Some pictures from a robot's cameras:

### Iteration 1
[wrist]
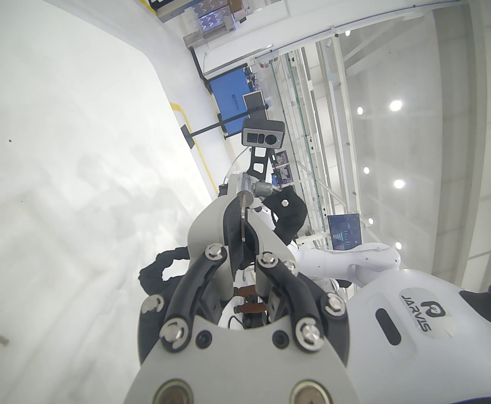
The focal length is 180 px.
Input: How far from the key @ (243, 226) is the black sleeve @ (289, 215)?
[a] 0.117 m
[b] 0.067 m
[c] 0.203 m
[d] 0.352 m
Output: [a] 0.117 m
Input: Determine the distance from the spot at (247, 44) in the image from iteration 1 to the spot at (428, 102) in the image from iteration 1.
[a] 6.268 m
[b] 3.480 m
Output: [b] 3.480 m

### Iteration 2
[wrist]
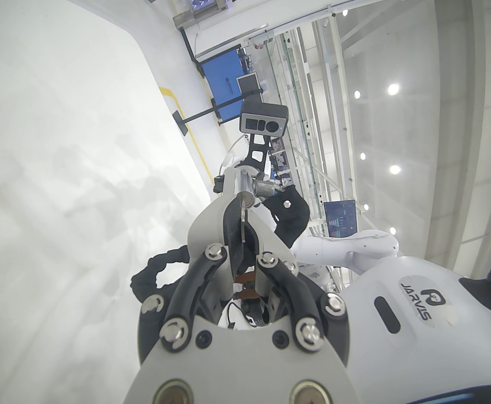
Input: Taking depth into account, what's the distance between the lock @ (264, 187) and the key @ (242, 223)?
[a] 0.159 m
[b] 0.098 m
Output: [b] 0.098 m
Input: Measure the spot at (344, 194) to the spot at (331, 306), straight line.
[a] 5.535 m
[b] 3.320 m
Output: [a] 5.535 m
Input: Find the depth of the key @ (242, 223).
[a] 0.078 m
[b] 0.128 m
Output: [b] 0.128 m
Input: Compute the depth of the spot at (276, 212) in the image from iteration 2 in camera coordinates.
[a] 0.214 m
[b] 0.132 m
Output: [a] 0.214 m

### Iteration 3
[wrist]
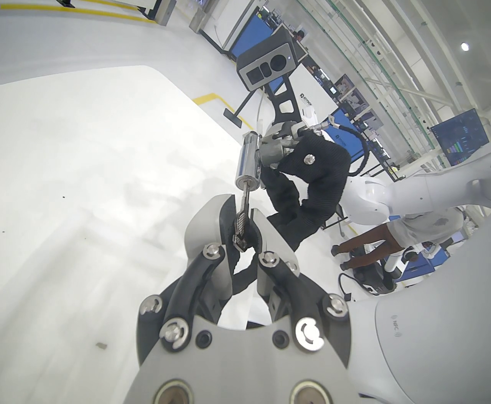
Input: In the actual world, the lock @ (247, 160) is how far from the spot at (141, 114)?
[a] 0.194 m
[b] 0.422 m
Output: [b] 0.422 m

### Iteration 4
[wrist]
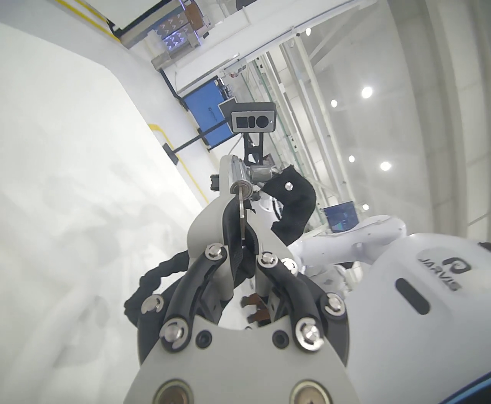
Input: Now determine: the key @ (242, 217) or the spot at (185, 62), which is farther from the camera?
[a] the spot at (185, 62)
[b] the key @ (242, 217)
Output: [a] the spot at (185, 62)
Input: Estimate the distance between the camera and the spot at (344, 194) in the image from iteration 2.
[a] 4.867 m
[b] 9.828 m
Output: [a] 4.867 m
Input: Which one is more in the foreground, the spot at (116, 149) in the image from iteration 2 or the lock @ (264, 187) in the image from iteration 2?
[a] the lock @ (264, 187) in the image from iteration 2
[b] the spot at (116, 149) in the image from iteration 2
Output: [a] the lock @ (264, 187) in the image from iteration 2
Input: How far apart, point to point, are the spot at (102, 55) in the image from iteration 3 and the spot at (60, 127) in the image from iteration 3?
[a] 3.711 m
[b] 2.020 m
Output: [b] 2.020 m
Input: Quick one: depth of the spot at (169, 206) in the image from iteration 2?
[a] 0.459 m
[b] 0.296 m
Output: [a] 0.459 m
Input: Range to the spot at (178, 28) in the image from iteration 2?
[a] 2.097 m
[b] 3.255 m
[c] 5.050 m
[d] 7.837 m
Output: [b] 3.255 m
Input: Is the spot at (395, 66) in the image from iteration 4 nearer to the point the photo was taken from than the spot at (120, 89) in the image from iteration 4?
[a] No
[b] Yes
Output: [a] No
